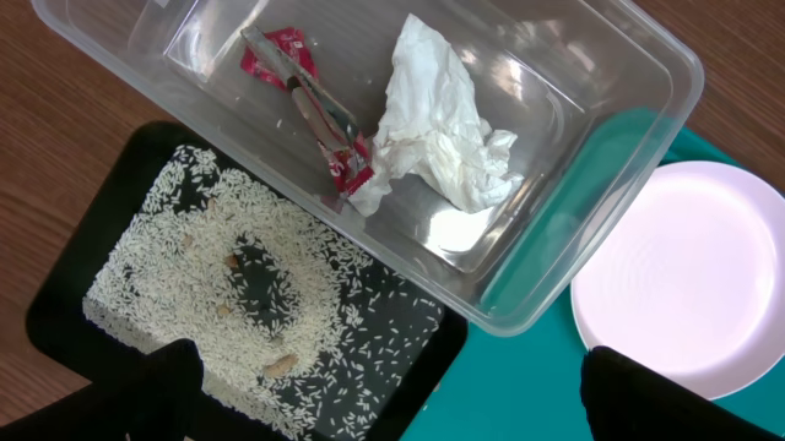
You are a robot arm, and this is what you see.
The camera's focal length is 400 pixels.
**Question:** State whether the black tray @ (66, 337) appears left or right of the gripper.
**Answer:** left

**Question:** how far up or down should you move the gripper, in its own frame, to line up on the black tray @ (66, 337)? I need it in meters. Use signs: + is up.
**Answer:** -0.137

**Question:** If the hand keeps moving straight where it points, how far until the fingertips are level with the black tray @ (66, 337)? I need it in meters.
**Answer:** 0.157

